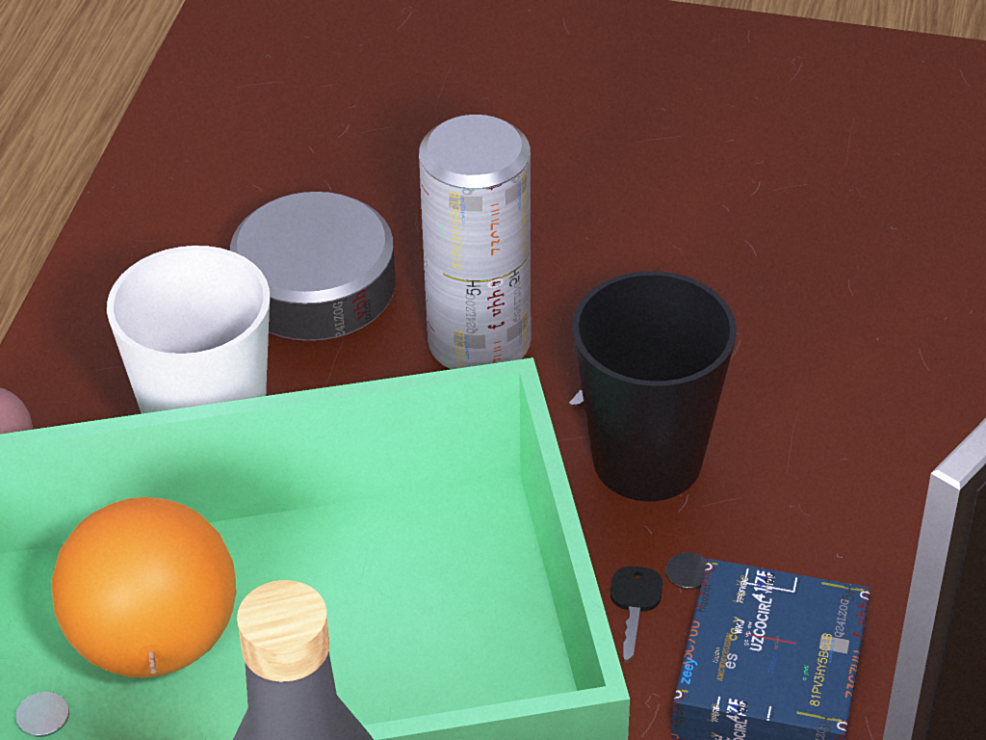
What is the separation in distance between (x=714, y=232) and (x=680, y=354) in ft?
0.50

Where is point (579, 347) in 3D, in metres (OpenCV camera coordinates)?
(0.040, -0.010, 1.064)

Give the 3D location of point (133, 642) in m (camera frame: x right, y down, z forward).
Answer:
(-0.155, 0.117, 0.999)

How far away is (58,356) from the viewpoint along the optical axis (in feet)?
3.92

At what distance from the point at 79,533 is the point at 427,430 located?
0.17 meters

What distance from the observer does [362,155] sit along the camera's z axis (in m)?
1.30

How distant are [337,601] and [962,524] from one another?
1.827 feet

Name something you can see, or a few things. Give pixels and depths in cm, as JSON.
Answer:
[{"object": "coin", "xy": [41, 714], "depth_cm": 103.0}, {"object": "box", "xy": [769, 656], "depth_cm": 101.9}]

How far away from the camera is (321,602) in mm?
783

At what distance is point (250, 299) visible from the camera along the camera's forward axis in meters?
1.10

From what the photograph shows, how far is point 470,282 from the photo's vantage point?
1129mm

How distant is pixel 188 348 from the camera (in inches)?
44.68

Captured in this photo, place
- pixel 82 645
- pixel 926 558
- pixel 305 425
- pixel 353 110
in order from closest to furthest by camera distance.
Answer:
pixel 926 558 < pixel 82 645 < pixel 305 425 < pixel 353 110

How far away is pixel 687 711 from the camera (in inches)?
39.58

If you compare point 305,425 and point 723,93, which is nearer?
point 305,425

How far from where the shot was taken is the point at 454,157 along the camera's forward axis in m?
1.09

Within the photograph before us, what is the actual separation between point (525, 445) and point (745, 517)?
0.371ft

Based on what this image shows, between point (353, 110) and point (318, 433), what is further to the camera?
point (353, 110)
